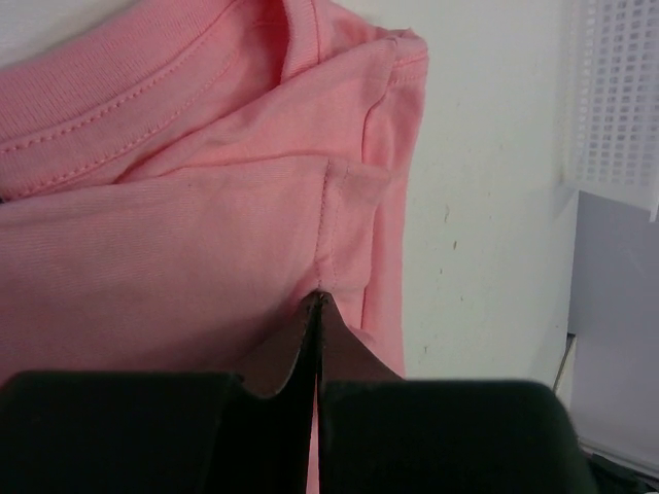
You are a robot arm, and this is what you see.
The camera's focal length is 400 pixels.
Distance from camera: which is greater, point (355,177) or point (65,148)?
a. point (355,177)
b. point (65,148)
a
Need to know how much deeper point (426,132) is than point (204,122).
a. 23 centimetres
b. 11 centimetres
b
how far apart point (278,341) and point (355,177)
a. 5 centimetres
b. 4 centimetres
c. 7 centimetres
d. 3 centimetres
c
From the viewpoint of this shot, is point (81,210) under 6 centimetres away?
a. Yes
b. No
b
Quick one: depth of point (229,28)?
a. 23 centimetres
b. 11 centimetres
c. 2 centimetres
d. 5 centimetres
b
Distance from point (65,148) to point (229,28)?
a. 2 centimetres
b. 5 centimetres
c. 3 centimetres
b
